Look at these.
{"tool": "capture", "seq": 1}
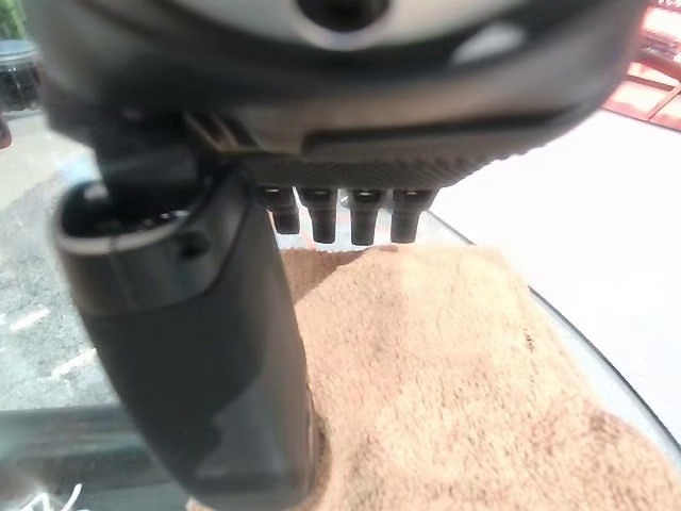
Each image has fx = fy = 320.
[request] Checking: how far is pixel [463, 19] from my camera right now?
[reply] 43 mm
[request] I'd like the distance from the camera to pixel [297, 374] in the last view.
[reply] 83 mm
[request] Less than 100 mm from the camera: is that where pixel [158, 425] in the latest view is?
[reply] yep
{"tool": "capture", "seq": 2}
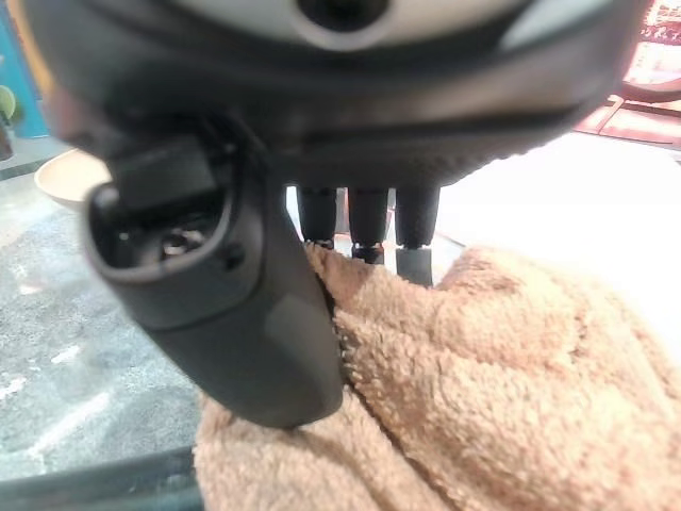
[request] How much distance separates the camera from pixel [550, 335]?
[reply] 73 mm
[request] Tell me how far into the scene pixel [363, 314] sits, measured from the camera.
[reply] 77 mm
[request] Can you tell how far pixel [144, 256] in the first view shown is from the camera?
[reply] 50 mm
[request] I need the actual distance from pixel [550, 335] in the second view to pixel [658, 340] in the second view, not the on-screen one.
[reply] 32 mm
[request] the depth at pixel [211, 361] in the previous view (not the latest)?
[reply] 62 mm
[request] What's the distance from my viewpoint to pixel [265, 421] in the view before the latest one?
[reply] 77 mm
